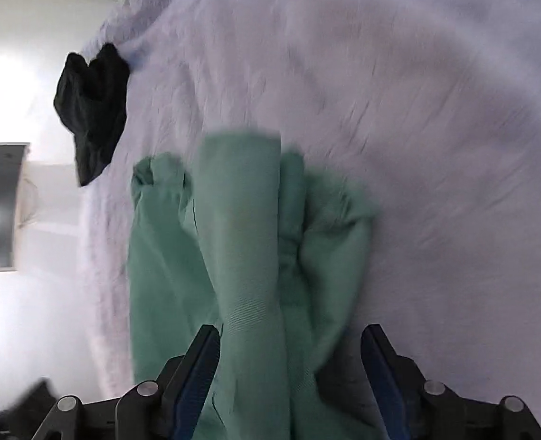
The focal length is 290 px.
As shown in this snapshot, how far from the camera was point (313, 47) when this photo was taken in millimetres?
179

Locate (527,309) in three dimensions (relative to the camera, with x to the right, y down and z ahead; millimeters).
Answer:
(99, 31, 76)

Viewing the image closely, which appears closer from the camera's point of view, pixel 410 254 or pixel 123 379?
pixel 410 254

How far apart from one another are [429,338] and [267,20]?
0.890 feet

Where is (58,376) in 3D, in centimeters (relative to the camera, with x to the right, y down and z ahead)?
(-114.2, 76.9, 106.8)

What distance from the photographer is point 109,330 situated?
53.8cm

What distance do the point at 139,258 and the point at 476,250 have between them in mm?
246

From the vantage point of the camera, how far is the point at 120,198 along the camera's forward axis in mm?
486

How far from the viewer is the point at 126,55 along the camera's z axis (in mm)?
537

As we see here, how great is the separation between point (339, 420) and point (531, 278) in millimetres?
110

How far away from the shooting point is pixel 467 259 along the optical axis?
0.328 feet

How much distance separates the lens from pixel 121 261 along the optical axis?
458 millimetres

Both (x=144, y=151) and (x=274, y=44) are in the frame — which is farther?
(x=144, y=151)

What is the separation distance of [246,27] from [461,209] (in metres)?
0.255

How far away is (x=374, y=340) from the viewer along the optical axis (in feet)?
0.301

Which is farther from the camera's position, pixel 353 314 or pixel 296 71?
pixel 296 71

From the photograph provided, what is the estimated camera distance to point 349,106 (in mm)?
155

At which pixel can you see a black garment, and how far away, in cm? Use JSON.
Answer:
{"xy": [91, 102], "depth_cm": 50.6}
